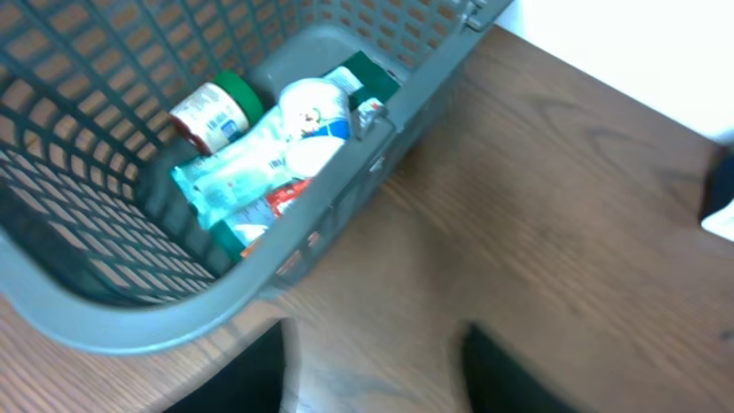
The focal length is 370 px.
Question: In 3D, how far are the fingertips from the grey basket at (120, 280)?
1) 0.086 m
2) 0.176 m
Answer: 2) 0.176 m

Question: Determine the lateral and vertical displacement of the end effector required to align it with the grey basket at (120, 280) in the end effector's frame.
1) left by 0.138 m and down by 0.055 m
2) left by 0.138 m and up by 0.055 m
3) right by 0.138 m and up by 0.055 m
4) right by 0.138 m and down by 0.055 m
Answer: 1) left by 0.138 m and down by 0.055 m

